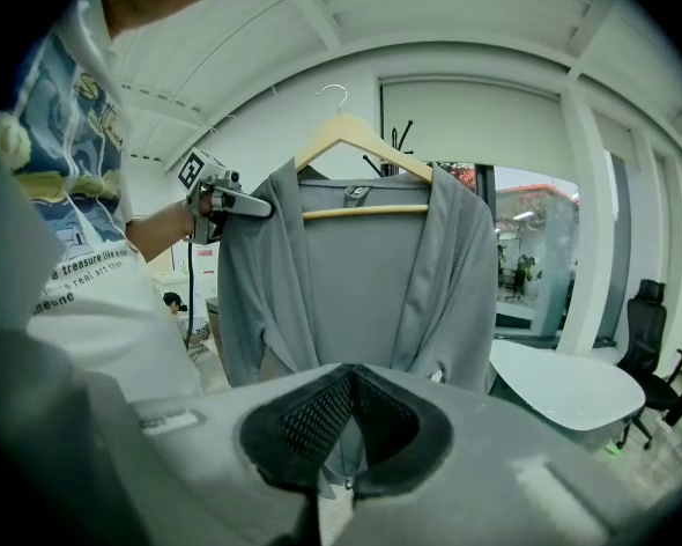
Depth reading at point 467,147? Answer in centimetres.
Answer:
Maybe 85.4 centimeters.
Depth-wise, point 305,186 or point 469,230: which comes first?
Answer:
Point 469,230 sits closer.
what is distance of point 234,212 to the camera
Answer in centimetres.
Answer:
The camera is 24.2 centimeters from point 234,212.
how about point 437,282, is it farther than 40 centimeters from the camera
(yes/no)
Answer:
No
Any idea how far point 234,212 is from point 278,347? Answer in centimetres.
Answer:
Approximately 22.1 centimeters.
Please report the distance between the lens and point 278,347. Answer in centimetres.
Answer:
25.8 centimeters, roughly.
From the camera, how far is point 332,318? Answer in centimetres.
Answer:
Looks like 26.5 centimeters.
